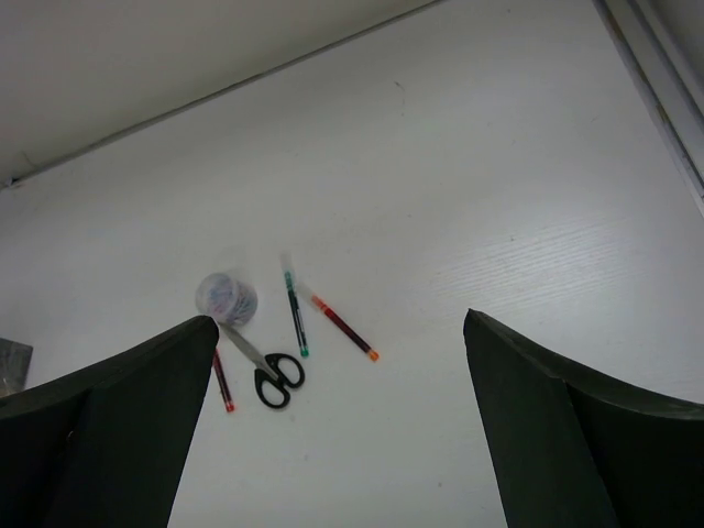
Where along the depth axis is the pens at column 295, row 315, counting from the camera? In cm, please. About 53.8 centimeters
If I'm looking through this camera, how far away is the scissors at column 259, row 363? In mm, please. About 535 millimeters
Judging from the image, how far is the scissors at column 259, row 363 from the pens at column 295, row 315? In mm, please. About 74 millimeters
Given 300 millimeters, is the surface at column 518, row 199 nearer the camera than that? No
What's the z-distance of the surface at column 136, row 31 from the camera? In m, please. About 0.634 meters
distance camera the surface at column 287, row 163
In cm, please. About 62.9 centimeters
